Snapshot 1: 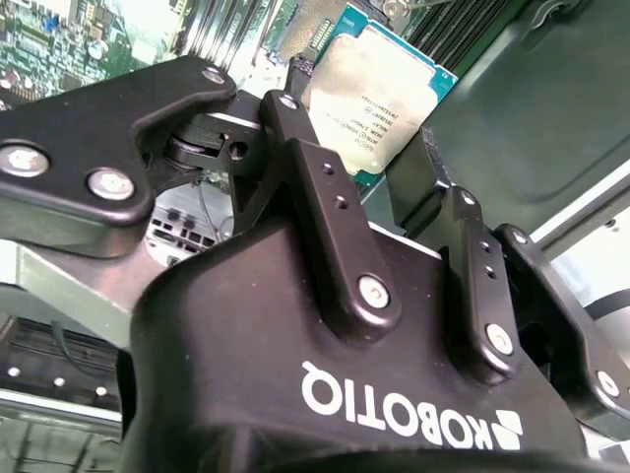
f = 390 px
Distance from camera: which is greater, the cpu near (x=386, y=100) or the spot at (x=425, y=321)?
the cpu near (x=386, y=100)

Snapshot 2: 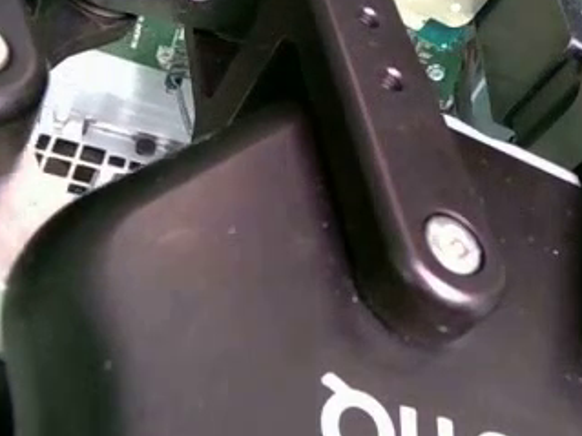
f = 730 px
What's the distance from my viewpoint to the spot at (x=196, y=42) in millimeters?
105 millimetres

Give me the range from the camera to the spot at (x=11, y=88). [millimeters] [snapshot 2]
60 millimetres

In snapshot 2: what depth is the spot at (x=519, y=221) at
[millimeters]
78 millimetres

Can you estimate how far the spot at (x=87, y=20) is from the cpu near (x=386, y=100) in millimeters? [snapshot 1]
209 millimetres

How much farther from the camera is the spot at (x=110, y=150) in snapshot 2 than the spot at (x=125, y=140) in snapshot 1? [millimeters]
293 millimetres

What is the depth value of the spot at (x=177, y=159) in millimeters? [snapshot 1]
95 millimetres

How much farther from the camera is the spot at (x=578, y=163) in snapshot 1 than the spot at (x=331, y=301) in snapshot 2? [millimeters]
100 millimetres

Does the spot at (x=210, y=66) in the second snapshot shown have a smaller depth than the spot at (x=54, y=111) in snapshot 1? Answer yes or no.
no

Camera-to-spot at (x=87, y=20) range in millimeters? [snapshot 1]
232 millimetres

